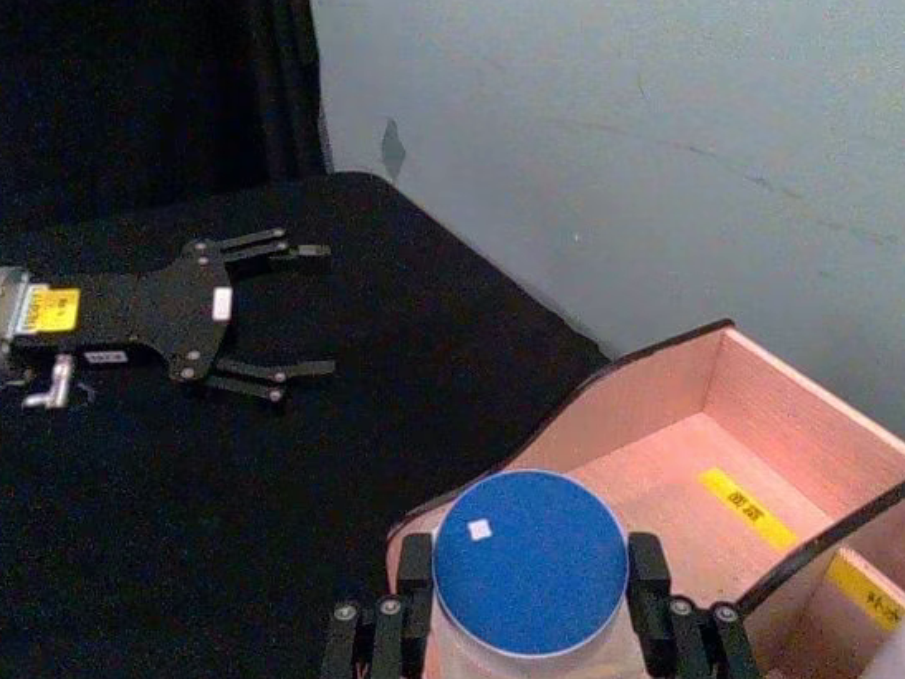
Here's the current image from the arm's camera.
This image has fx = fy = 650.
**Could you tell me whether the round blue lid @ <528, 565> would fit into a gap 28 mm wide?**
no

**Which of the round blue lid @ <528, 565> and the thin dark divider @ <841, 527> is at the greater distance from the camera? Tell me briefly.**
The thin dark divider, I'd say.

